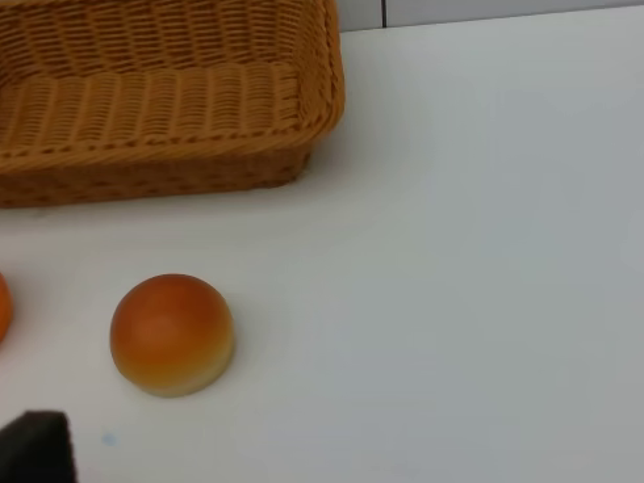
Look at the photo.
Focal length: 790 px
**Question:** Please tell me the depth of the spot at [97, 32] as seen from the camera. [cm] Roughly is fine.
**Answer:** 61 cm.

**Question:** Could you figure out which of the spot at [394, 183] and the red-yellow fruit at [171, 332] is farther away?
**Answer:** The spot at [394, 183].

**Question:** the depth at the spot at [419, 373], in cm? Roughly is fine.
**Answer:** 43 cm.

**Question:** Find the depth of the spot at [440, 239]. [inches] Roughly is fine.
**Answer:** 20 in.

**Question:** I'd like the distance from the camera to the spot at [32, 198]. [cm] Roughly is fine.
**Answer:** 53 cm.

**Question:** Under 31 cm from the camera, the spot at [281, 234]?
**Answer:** No.

